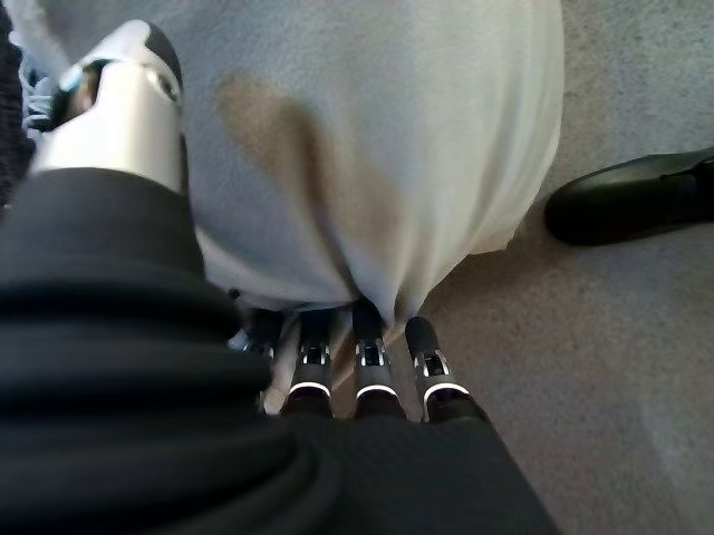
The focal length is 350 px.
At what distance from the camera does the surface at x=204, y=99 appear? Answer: Approximately 10.9 cm
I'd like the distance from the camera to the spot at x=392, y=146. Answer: Approximately 12.2 cm
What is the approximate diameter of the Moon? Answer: The Moon is approximately 3,475 kilometres in diameter.
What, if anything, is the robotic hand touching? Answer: The robotic hand is touching a piece of pale fabric.
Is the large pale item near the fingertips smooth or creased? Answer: Creased
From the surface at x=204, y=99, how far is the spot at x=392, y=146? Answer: Approximately 6.2 cm
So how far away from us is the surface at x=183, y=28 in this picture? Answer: Approximately 10.6 cm
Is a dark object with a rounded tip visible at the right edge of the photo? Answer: Yes, a dark object with a rounded tip is visible at the right edge.
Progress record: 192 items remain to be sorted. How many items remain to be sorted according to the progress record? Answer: 192 items
